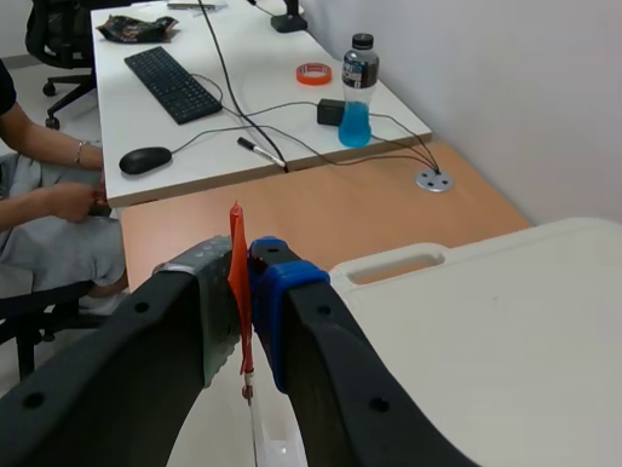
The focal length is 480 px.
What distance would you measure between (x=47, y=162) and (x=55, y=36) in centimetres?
121.1

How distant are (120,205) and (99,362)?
0.88 metres

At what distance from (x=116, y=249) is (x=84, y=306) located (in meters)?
0.42

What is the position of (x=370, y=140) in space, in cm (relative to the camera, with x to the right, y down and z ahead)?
(12.5, -19.5, 100.8)

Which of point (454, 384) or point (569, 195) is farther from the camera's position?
point (569, 195)

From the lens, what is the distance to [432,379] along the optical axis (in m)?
0.39

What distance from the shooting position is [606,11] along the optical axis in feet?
2.07

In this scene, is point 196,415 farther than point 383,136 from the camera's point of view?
No

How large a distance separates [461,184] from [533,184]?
0.13 meters

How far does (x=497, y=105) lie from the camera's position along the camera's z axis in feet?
2.82

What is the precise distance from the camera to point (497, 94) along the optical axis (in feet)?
2.80

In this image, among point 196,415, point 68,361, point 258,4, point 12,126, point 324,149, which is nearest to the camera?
point 68,361

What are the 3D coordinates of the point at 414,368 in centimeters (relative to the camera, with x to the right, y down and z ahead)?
(8.7, 11.4, 40.0)

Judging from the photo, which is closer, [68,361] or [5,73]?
[68,361]

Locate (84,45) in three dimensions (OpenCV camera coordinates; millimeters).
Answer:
(-1013, -841, 2075)

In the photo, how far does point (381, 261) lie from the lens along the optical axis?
0.49 meters

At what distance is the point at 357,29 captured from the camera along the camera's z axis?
1283 millimetres

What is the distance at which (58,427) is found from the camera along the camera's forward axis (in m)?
0.06

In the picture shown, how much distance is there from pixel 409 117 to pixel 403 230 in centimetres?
35.8

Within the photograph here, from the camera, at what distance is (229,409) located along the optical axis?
368 mm

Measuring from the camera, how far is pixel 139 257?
0.78m

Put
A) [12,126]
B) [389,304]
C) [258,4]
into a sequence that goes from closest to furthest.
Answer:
[389,304]
[12,126]
[258,4]

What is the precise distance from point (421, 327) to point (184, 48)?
1186 mm
